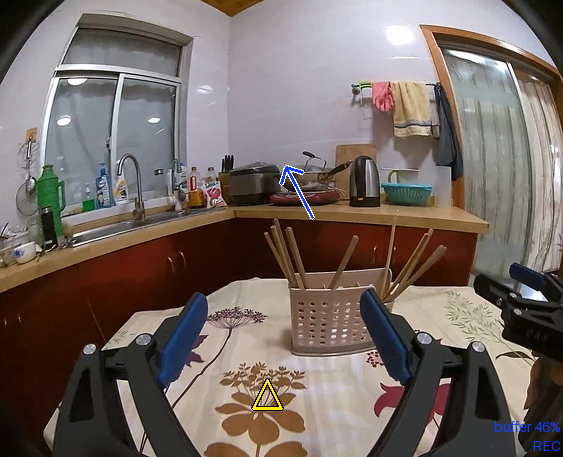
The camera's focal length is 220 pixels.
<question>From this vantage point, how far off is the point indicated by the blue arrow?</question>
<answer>149.9 cm.</answer>
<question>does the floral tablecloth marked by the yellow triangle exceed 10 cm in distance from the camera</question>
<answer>Yes.</answer>
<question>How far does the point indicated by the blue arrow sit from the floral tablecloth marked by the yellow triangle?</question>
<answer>143.7 cm.</answer>
